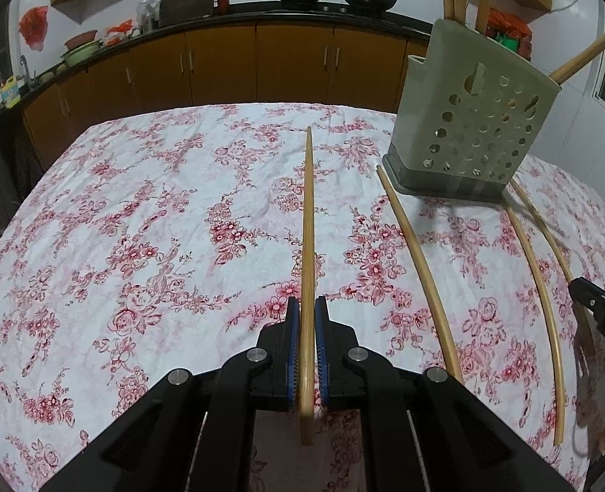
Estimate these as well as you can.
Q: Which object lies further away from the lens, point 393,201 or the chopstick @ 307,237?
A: point 393,201
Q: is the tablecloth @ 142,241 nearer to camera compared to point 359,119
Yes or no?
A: yes
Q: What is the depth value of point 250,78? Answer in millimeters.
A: 1116 mm
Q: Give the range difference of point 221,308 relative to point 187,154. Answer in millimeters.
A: -90 mm
